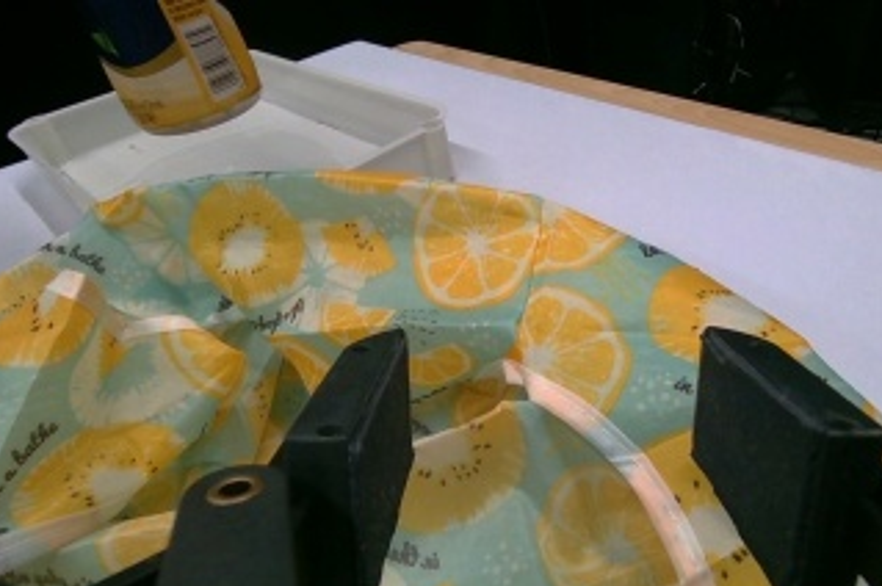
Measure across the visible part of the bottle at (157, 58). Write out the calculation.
True span ≈ 5.8 cm
Opposite edges: (109, 76), (236, 30)
Apparent span = √((236 - 109)² + (76 - 30)²) = 135 px
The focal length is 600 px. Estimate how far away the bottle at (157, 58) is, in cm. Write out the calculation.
Depth = focal length · true span / apparent span = 600 · 5.8 / 135 = 25.8 cm
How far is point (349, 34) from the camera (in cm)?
129.3
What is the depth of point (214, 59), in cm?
26.4
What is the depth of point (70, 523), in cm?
15.4
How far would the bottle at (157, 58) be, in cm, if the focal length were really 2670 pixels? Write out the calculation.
Depth = focal length · true span / apparent span = 2670 · 5.8 / 135 = 114.7 cm
